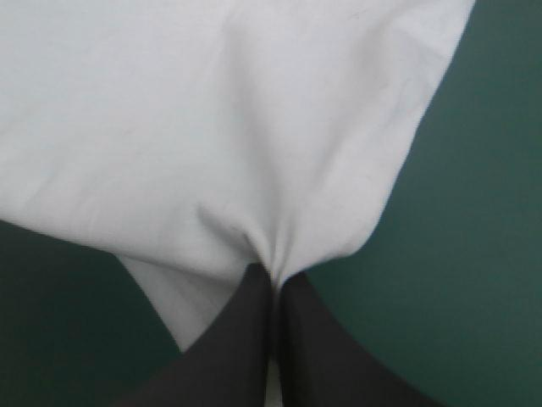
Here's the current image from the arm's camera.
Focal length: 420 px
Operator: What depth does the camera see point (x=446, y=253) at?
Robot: Point (x=446, y=253) sits about 23.5 cm away.
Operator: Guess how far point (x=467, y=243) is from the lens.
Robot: 23.4 cm or so.
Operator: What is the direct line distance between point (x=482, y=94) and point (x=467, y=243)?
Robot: Best guess: 8.2 cm.
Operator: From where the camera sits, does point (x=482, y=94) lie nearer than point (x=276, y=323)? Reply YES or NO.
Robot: NO
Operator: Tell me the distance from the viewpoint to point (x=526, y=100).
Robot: The camera is 22.4 cm from point (x=526, y=100).
